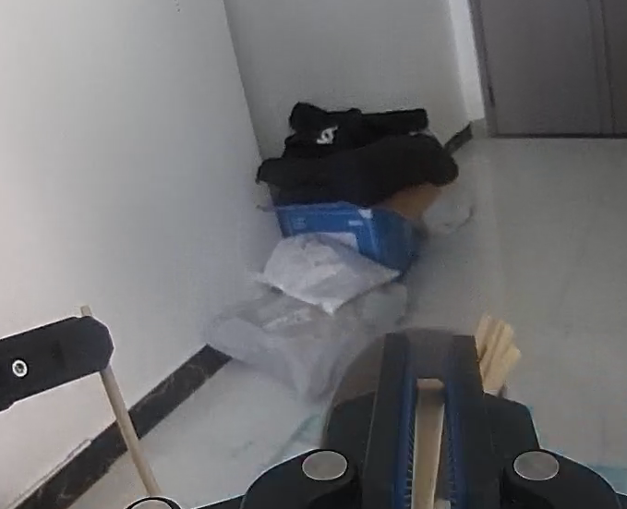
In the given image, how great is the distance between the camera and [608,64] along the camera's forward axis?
82.53 inches

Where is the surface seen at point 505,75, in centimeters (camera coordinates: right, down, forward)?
(86.5, -82.2, 240.8)

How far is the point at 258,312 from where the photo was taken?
4.437 feet

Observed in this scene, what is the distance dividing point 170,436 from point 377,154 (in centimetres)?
83.9

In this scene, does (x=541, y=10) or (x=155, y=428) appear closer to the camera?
(x=155, y=428)

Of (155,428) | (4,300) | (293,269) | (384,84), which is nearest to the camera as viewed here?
(4,300)

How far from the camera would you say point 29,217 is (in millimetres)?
1008

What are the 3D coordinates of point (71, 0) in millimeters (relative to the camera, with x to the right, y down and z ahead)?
(-516, -490, 1003)

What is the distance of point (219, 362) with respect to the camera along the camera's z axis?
1.408m

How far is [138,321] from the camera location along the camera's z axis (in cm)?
123.3

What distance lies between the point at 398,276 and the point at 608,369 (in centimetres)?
66.3

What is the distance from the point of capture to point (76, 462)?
3.575 feet

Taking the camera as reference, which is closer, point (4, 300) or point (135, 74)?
point (4, 300)

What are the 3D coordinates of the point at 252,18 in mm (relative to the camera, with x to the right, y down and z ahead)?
(-183, -625, 1435)

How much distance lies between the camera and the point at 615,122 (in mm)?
2203

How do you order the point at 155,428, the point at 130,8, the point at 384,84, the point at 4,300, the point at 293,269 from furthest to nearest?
1. the point at 384,84
2. the point at 293,269
3. the point at 155,428
4. the point at 130,8
5. the point at 4,300

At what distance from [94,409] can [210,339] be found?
34.8 centimetres

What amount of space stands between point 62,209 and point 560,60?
210.0 centimetres

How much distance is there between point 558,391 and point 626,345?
20.7 centimetres

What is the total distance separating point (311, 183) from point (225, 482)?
71.6 cm

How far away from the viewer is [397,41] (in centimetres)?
202.2

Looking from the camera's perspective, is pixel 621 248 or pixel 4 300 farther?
pixel 621 248

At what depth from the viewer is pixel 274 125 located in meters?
1.555
